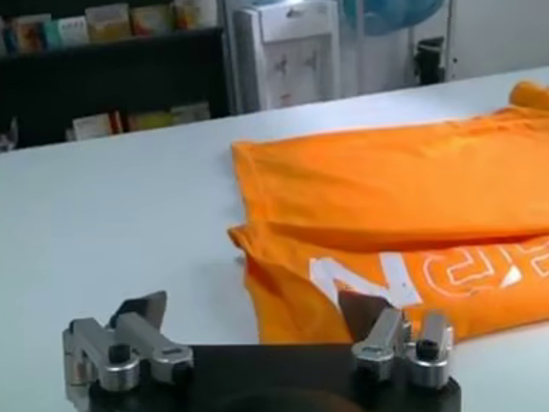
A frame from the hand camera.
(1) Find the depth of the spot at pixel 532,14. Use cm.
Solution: The camera is 208.8 cm from the spot at pixel 532,14.
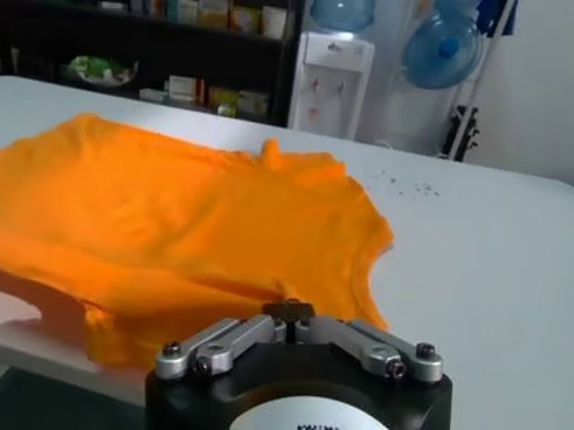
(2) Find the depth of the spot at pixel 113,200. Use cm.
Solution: The camera is 46.7 cm from the spot at pixel 113,200.
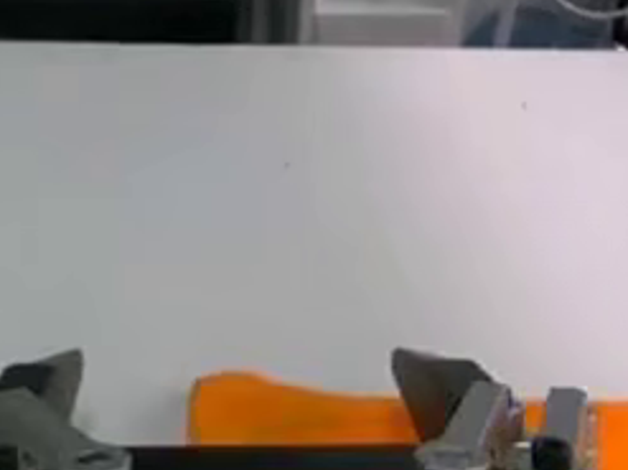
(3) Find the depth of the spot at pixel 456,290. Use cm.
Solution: The camera is 30.3 cm from the spot at pixel 456,290.
